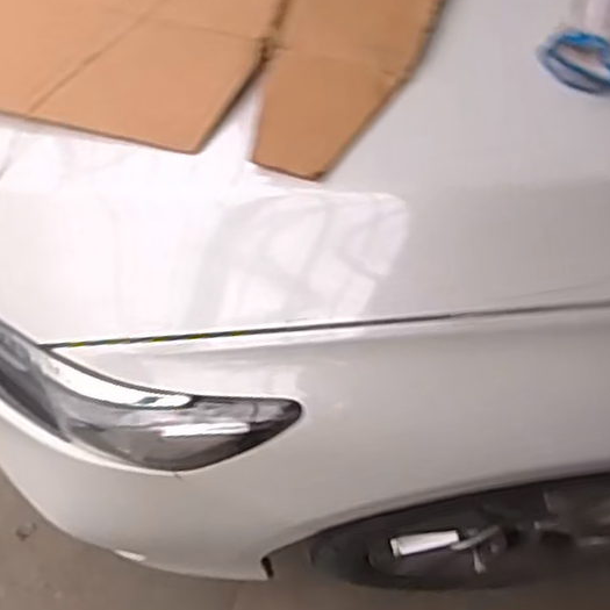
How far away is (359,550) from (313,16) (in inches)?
27.73

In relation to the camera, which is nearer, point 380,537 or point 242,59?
point 242,59

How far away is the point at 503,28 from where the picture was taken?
1097 millimetres

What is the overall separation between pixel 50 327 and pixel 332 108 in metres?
0.365

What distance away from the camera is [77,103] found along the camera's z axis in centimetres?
85.0

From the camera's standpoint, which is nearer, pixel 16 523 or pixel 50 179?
pixel 50 179

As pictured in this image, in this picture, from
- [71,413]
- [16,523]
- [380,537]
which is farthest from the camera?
[16,523]

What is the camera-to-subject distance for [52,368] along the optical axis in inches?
34.53

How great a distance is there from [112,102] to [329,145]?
0.746ft

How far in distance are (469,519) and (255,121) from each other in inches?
24.91

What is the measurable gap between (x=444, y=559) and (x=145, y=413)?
620 millimetres

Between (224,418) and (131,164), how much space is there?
0.266m

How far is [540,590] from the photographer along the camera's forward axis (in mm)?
1470

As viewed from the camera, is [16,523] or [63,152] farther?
[16,523]

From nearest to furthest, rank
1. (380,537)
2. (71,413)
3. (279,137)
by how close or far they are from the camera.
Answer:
(279,137) → (71,413) → (380,537)

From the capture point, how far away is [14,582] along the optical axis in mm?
1448

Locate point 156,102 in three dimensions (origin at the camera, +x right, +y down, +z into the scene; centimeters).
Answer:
(-14.5, -19.8, 83.1)

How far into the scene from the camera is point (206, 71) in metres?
0.828

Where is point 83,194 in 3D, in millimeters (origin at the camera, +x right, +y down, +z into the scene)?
(-220, -110, 848)

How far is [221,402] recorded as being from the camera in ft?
2.705

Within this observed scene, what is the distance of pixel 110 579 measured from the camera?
4.667 ft

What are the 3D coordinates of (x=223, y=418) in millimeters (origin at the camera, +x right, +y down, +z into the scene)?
(-79, 112, 825)

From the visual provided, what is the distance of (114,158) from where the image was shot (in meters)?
0.834
